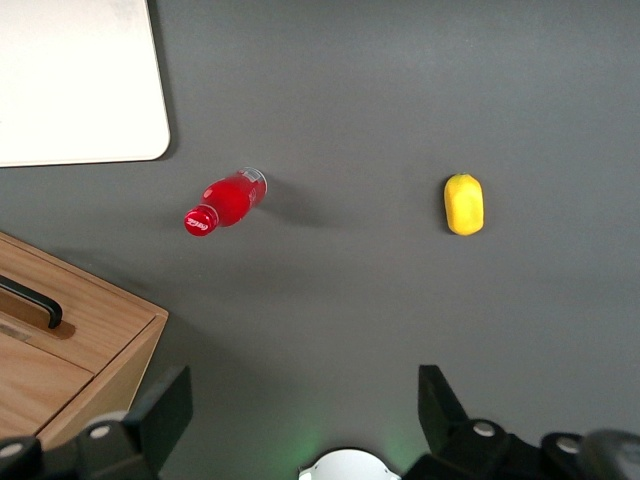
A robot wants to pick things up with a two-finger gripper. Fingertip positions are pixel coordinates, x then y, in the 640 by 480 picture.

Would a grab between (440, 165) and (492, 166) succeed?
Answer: No

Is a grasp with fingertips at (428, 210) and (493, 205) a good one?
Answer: Yes

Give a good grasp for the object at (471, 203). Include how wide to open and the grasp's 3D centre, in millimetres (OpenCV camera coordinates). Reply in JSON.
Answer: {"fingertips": [[428, 208], [492, 198]], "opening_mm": 83, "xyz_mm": [179, -48, 508]}

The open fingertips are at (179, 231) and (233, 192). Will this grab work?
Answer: Yes

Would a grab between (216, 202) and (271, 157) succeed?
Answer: No

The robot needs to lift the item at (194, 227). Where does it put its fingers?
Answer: [[192, 195], [224, 233]]

